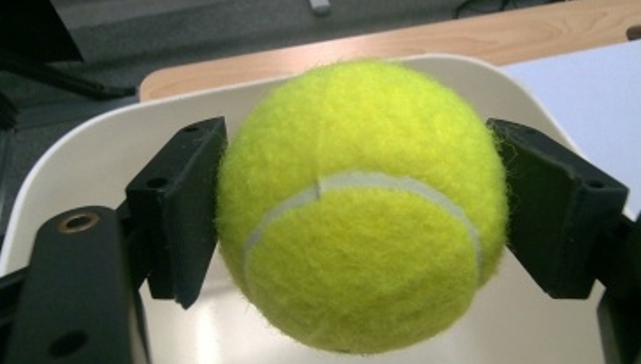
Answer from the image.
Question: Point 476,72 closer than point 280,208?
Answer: no

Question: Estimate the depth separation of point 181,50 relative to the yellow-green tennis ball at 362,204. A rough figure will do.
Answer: About 51 in.

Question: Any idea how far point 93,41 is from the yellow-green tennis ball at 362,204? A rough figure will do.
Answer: Around 65 in.

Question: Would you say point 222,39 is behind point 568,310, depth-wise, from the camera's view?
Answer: yes

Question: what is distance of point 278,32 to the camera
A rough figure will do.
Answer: I'd estimate 56 in.

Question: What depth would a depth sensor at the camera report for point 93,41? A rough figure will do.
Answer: About 55 in from the camera.

